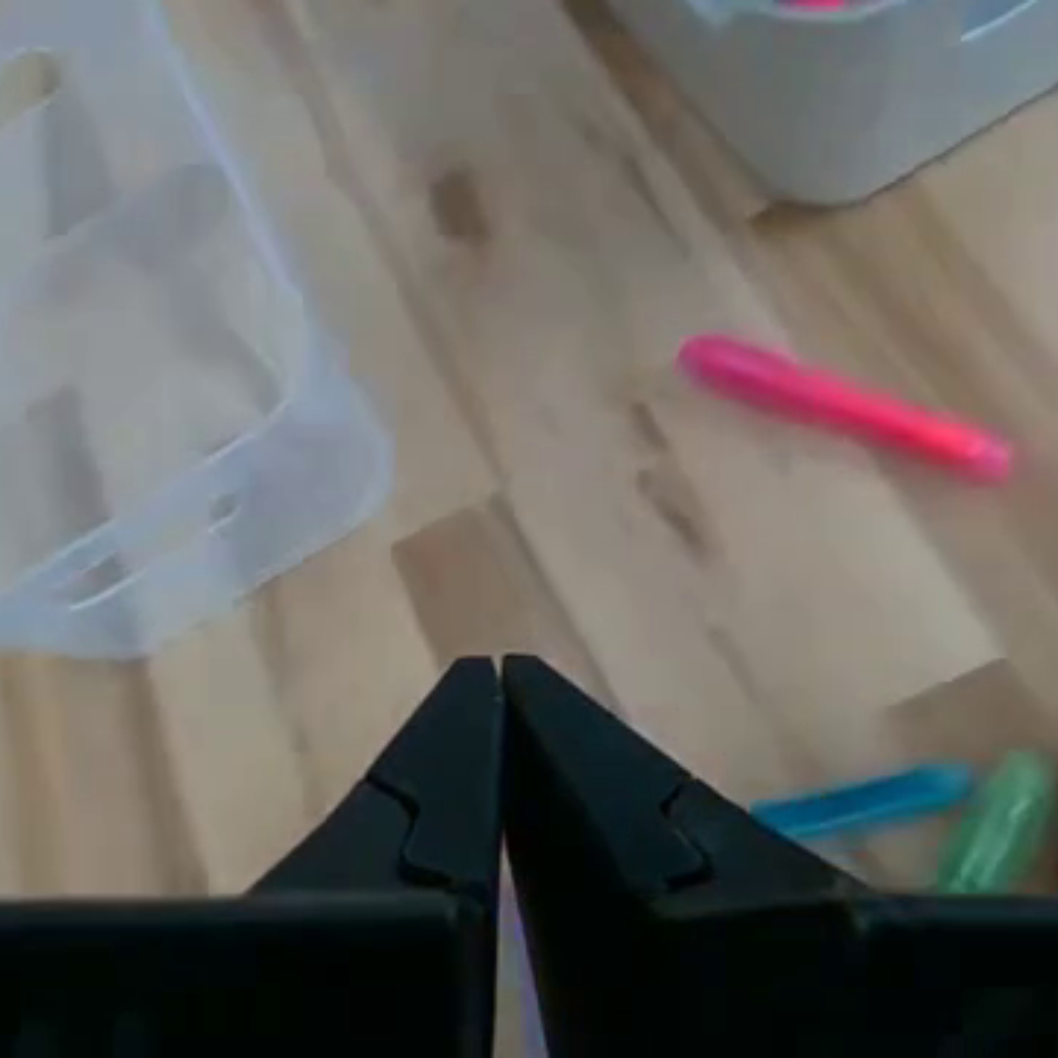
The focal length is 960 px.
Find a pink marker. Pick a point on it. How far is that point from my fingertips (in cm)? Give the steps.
Where the fingertips would meet: pixel (502, 695), depth ≈ 10.9 cm
Pink marker: pixel (739, 368), depth ≈ 26.8 cm
Forward = object depth − fingertip depth = 26.8 − 10.9 = 15.9 cm
Right of the fingertips ≈ 8.2 cm
Down from the fingertips ≈ -6.5 cm
Distance = √(forward² + right² + down²) = √(15.9² + 8.2² + (-6.5)²) = 19.0 cm
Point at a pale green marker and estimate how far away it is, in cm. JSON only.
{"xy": [994, 841], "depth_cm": 21.4}
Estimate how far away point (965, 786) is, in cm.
22.4
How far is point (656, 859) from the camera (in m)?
0.062
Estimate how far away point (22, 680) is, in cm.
32.6
